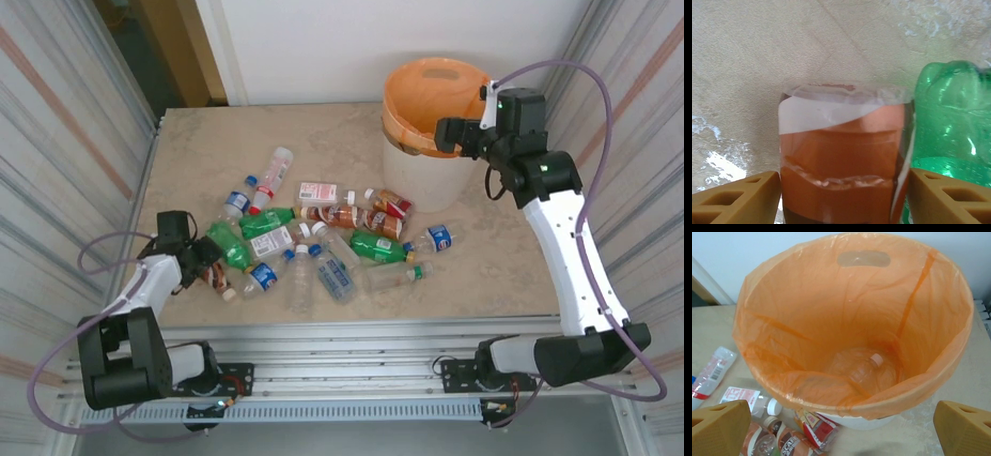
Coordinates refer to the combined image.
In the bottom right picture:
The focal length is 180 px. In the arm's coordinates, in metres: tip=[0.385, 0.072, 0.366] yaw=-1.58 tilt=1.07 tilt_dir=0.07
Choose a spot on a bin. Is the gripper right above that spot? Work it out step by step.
Bin: at (902, 397)
Where the gripper would land: (866, 452)
Offset right in the image ≈ 0.041 m
Offset up in the image ≈ 0.020 m
Image right, in the arm's axes = (cos(yaw), sin(yaw)) = (cos(-1.58), sin(-1.58)) = (-0.009, -1.000)
Image up, in the arm's axes = (-sin(yaw), cos(yaw)) = (1.000, -0.009)
Move = offset right × image right + offset up × image up = 0.041 × (-0.009, -1.000) + 0.020 × (1.000, -0.009) = (0.020, -0.041) m
New position = tip + move = (0.385, 0.072) + (0.020, -0.041) = (0.405, 0.031) m
Distance to move = √(0.020² + (-0.041)²) = 0.046 m
Lined up (within 0.02 m)? 0.046 ≥ 0.02, so no
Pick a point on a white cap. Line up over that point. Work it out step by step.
White cap: at (877, 359)
Where the gripper would land: (866, 452)
Offset right in the image ≈ 0.041 m
Offset up in the image ≈ 0.192 m
Image right, in the arm's axes = (cos(yaw), sin(yaw)) = (cos(-1.58), sin(-1.58)) = (-0.009, -1.000)
Image up, in the arm's axes = (-sin(yaw), cos(yaw)) = (1.000, -0.009)
Move = offset right × image right + offset up × image up = 0.041 × (-0.009, -1.000) + 0.192 × (1.000, -0.009) = (0.192, -0.043) m
New position = tip + move = (0.385, 0.072) + (0.192, -0.043) = (0.577, 0.029) m
Distance to move = √(0.192² + (-0.043)²) = 0.197 m
Already lined up (within 0.02 m)? 0.197 ≥ 0.02, so no
